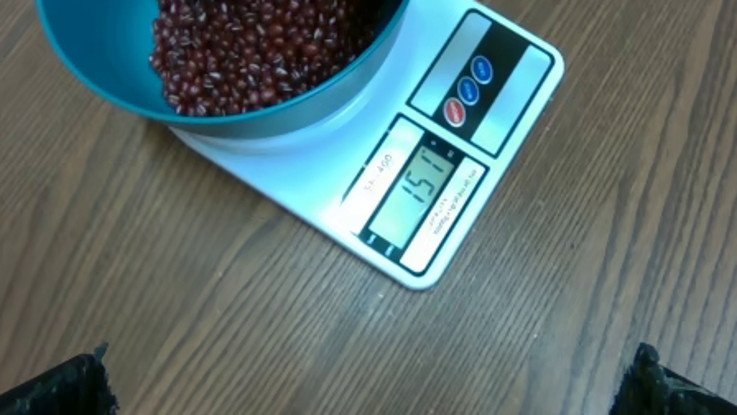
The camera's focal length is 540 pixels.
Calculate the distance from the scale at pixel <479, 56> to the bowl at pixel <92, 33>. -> ~7.5 inches
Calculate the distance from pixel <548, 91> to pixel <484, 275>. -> ~4.1 inches
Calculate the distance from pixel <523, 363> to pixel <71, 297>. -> ~9.7 inches
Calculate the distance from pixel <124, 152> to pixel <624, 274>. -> ~11.3 inches
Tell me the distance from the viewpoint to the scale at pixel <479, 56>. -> 11.3 inches, roughly.
